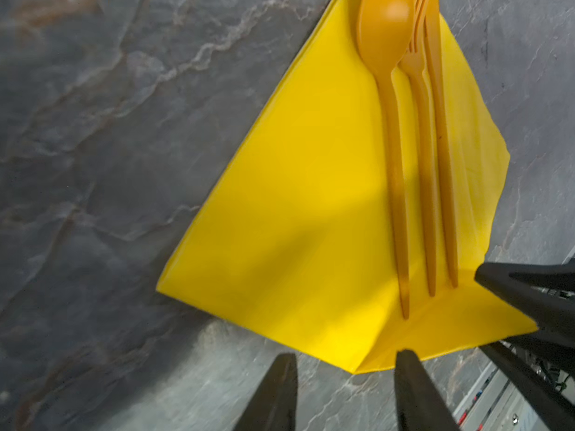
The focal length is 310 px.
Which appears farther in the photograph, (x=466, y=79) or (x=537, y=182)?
(x=537, y=182)

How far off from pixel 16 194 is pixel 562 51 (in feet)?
1.540

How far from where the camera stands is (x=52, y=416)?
0.354ft

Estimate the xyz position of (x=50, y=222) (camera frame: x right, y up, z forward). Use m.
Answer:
(-0.066, -0.001, 0.102)

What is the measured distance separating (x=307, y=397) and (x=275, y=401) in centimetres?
8.8

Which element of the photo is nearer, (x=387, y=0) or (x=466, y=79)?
(x=387, y=0)

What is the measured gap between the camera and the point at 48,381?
10.7 cm

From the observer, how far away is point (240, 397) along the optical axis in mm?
138

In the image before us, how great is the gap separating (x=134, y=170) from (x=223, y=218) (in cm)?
3.2

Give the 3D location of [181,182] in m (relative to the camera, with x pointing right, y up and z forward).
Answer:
(-0.036, 0.011, 0.118)

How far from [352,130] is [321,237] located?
0.052 m

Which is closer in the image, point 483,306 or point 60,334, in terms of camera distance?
point 60,334

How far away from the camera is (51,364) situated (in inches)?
4.19

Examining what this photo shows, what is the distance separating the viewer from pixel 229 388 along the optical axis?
5.31 inches

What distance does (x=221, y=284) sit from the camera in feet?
0.412

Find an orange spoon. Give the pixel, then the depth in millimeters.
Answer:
(387, 23), 140 millimeters

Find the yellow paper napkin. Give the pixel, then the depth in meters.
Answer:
(299, 207), 0.141 meters

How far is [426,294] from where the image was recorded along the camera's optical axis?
0.645ft

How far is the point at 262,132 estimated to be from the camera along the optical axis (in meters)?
0.129
